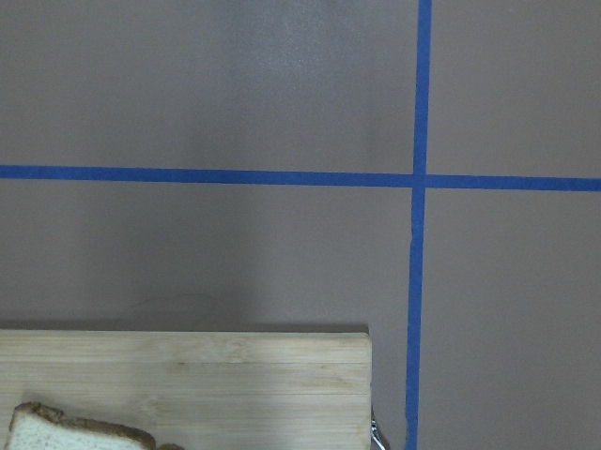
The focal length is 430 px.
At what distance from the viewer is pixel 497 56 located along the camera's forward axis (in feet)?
1.078

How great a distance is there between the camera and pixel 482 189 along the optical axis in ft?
1.084

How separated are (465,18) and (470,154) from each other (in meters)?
0.103

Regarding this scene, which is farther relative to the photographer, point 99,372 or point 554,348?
point 554,348

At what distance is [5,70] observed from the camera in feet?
1.061

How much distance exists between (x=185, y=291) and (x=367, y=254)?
0.462 ft

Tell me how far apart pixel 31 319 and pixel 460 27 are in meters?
0.392

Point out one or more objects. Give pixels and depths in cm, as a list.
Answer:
- tape crossing (415,181): 33.0 cm

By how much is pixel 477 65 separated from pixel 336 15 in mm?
113

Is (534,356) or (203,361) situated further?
(534,356)

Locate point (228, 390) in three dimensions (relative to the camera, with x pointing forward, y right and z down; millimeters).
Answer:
(315, -53, 121)

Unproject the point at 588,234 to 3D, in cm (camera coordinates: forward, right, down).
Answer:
(33.3, 22.0, 0.9)

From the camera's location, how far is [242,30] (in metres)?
0.326

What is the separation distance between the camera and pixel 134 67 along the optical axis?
325 mm

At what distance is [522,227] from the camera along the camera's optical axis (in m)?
0.332

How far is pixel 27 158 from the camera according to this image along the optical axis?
0.325m

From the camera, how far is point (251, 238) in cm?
32.9
